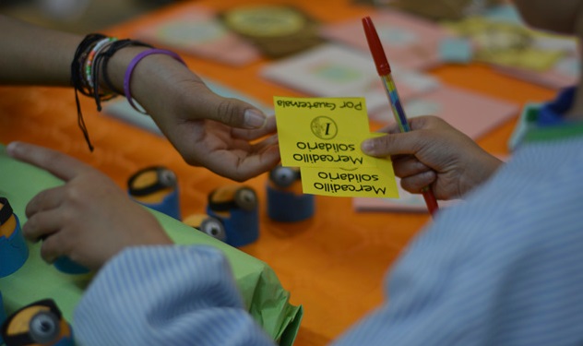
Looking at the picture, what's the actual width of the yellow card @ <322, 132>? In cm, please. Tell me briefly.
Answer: Looks like 6.3 cm.
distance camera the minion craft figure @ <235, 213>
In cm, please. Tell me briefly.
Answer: It's about 78.1 cm away.
